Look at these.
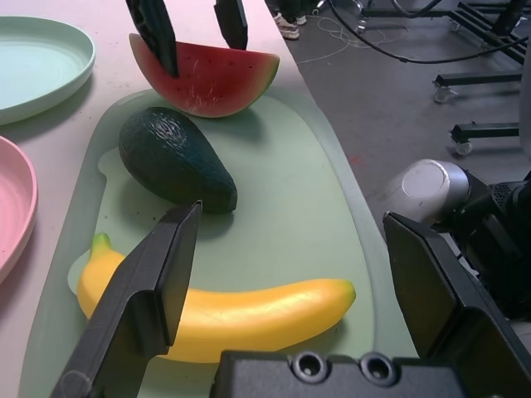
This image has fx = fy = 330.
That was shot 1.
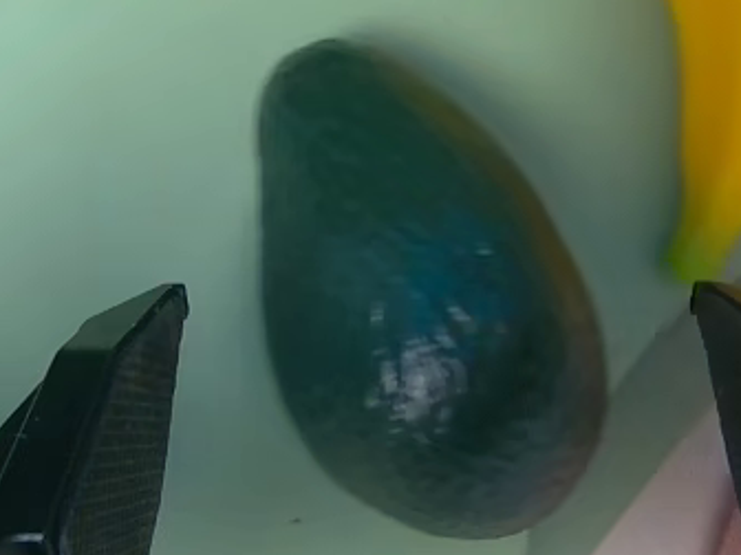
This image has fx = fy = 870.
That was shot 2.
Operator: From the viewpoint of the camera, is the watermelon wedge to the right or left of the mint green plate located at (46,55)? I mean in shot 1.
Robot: Right.
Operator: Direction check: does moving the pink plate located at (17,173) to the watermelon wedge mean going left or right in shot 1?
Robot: Right.
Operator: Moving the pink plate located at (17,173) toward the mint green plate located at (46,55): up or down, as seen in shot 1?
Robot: Up.
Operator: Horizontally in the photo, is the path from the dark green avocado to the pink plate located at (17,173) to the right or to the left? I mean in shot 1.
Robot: Left.
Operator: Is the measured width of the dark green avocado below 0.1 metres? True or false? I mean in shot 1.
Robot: True.
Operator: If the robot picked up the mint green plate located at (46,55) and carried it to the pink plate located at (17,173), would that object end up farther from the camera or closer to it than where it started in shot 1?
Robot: Closer.
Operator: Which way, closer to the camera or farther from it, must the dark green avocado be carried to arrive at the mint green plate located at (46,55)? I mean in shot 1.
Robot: Farther.
